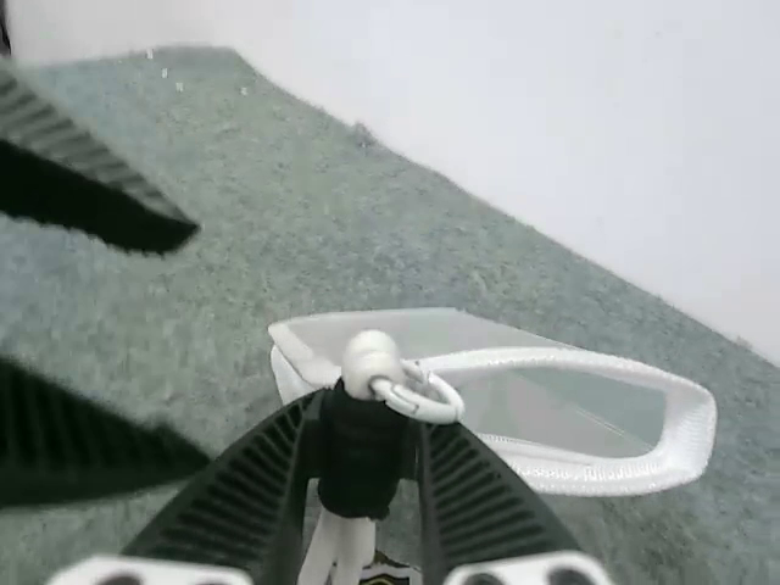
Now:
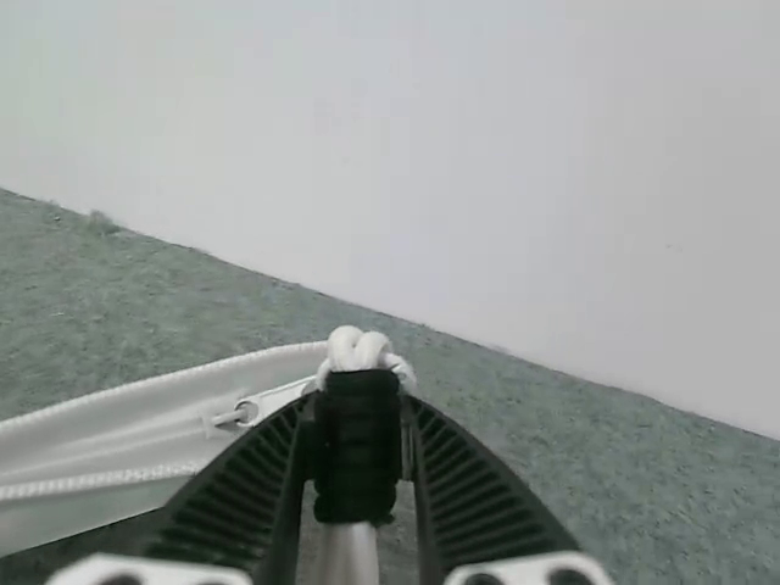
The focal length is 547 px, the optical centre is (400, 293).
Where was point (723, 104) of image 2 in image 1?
out of view
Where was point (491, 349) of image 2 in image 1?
[731, 340]
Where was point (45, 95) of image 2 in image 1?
[338, 5]
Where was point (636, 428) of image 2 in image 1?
out of view
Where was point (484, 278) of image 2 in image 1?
[747, 262]
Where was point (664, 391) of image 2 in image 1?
out of view
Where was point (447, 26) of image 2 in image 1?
out of view
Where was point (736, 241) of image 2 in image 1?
out of view
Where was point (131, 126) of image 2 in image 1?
[409, 44]
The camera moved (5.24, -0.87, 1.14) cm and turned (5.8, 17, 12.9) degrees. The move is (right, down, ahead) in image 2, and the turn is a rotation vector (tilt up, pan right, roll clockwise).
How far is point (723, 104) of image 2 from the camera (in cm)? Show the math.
In image 1: out of view, so can't triangulate
Estimated depth ≈ 36.5 cm
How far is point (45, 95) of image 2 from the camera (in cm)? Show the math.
In image 1: (338, 5)
Lens distortion: small
Without the rotation = (338, 5) rotated by (-5.8, -17, -12.9) degrees = (109, 89)
Shift in x = 109 − 45 = 64 px
Pixels from centre = 109 − 400 = -291 px
Depth = (focal length × move right − pixels from centre × move ahead) ÷ shift = (547 × 5.24 − (-291) × 1.14) ÷ 64 = (2866.28 − (-331.74)) ÷ 64 = 3198.02 ÷ 64 = 50.0 cm
